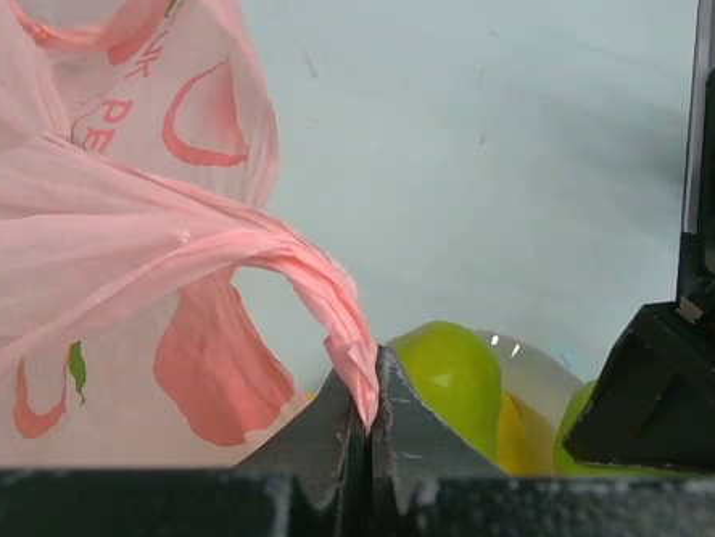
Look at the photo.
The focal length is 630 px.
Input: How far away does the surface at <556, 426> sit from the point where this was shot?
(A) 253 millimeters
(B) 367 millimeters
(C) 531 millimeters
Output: B
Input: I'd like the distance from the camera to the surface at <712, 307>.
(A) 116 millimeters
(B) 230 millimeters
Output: B
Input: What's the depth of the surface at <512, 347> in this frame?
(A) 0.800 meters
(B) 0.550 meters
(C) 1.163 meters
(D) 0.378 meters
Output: D
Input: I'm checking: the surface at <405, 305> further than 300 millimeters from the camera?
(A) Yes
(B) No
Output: A
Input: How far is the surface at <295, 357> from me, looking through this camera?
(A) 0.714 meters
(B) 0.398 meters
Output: B
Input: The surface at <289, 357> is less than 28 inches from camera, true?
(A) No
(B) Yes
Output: B
